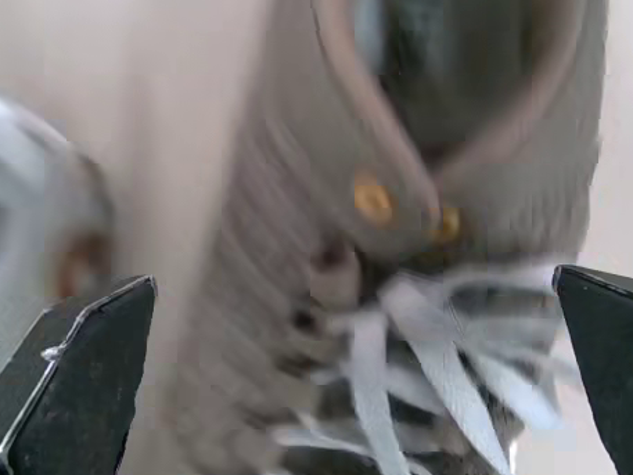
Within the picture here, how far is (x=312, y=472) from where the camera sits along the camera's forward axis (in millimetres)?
113

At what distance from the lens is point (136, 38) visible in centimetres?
16.4

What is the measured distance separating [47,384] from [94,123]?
11.5 centimetres

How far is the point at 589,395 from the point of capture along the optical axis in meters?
0.09

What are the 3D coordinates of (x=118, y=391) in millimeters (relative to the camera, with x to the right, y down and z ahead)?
(-31, 24, 83)

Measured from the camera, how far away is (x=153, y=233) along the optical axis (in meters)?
0.15

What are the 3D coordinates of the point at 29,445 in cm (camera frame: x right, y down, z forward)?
(-3.2, 2.3, 5.9)

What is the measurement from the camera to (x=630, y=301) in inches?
3.10

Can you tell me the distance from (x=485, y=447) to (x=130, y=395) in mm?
67

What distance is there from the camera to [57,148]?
6.00 inches

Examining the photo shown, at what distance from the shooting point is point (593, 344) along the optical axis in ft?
0.29

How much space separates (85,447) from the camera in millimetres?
71

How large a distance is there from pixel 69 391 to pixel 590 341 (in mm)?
79

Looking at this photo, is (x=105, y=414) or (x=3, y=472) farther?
(x=105, y=414)

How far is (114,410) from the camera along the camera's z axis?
81 millimetres

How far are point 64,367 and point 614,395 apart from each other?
0.08 metres

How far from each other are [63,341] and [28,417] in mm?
12

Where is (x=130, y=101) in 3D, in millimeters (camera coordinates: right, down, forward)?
(-56, -41, 161)

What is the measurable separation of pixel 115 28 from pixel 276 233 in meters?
0.10

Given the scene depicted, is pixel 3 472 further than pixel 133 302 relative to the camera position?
No
